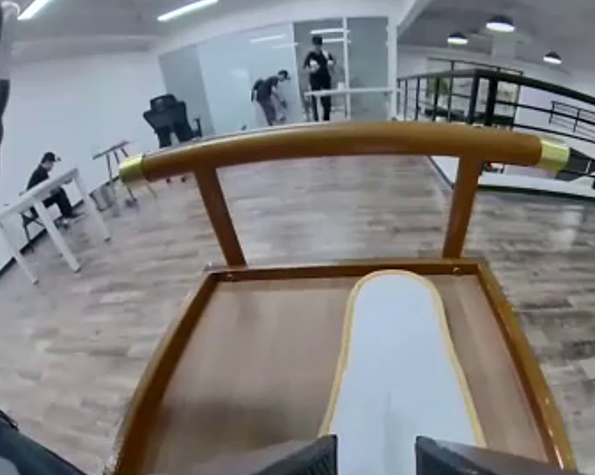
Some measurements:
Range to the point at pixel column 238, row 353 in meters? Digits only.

0.204

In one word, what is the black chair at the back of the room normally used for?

Sitting

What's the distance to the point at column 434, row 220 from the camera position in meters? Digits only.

1.685

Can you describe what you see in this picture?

A brown framed platform with a raised bar and a pale, rounded pad on it stands in a bright room, with a few people in dark clothes in the background.

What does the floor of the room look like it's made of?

Wood or wood-look planks

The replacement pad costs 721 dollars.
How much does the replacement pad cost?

The replacement pad costs 721 dollars.

